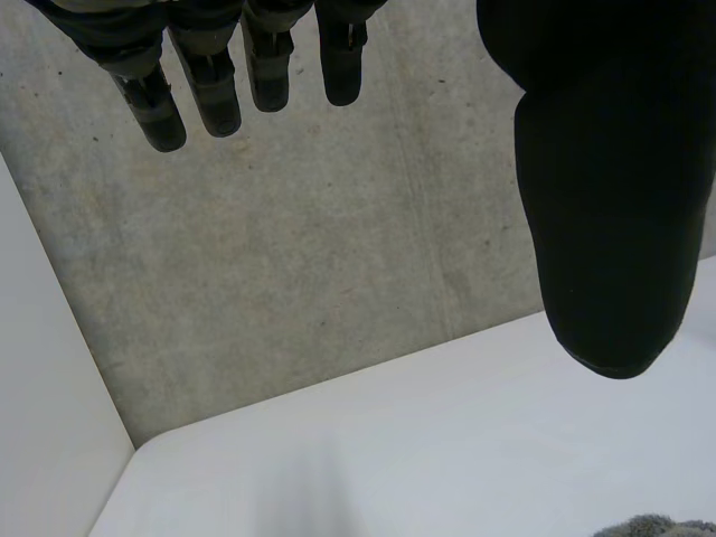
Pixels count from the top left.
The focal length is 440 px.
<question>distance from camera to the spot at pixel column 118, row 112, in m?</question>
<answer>0.623</answer>
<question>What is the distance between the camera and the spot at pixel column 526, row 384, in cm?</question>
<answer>60.9</answer>
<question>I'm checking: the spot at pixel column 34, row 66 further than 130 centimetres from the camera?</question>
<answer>No.</answer>
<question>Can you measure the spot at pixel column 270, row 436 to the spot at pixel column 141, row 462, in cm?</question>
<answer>20.7</answer>
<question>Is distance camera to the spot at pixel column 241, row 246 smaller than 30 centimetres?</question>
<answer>No.</answer>
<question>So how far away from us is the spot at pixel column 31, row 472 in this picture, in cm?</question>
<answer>48.9</answer>
